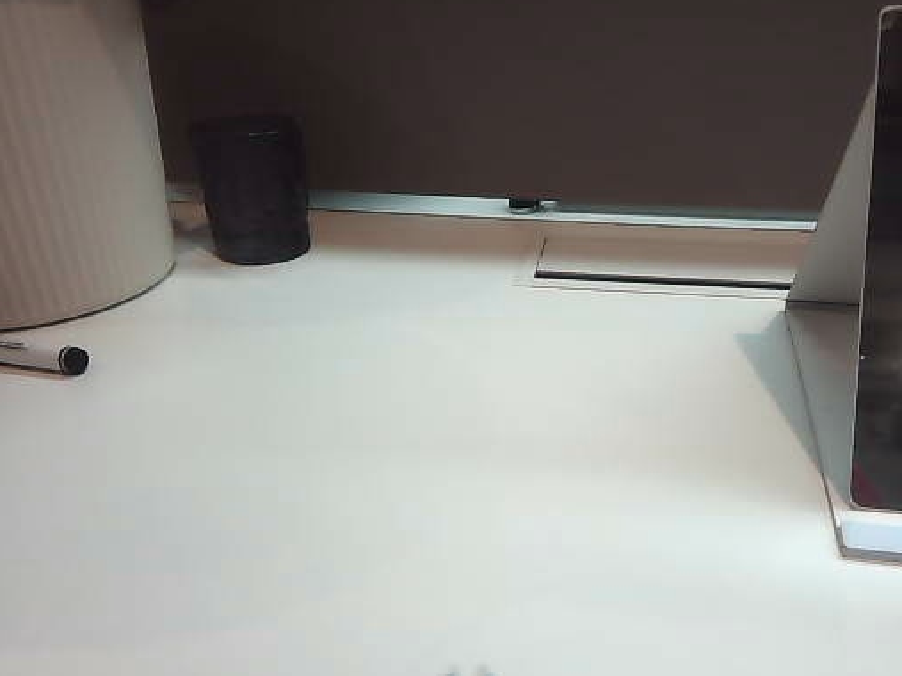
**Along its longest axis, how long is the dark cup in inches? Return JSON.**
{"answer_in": 4.4}

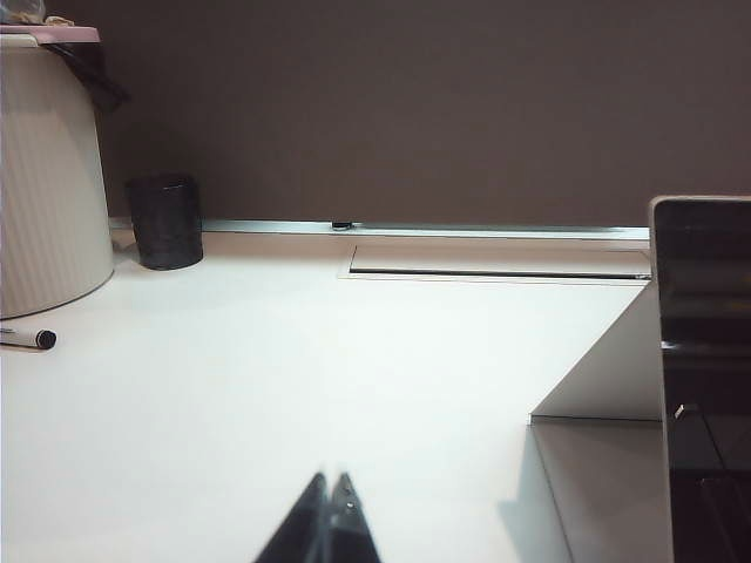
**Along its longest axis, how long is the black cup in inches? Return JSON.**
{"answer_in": 4.5}

